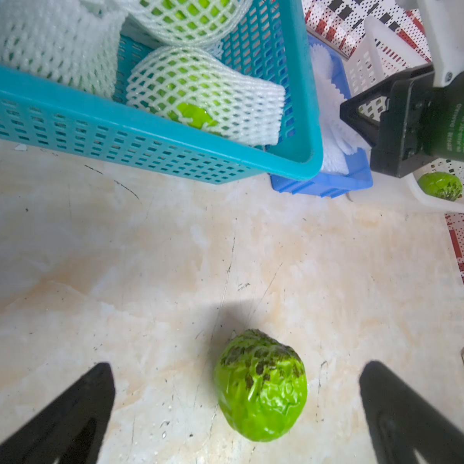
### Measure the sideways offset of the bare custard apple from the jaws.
1.7 centimetres to the right

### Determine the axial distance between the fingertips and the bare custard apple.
5.3 centimetres

